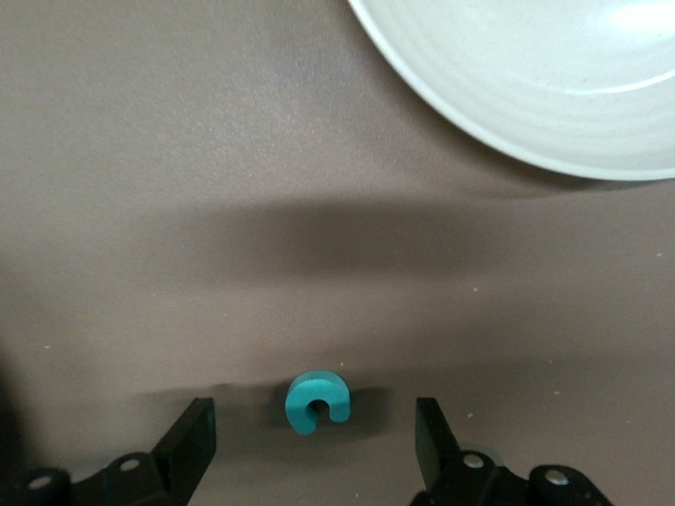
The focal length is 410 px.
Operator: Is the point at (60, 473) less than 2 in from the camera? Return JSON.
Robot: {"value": false}
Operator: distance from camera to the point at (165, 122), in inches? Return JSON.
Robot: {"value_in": 5.6}
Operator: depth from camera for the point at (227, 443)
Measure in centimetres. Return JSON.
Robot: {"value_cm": 16.6}
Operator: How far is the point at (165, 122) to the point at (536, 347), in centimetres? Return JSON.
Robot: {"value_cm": 16.3}
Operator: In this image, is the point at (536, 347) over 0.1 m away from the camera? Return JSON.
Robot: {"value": true}
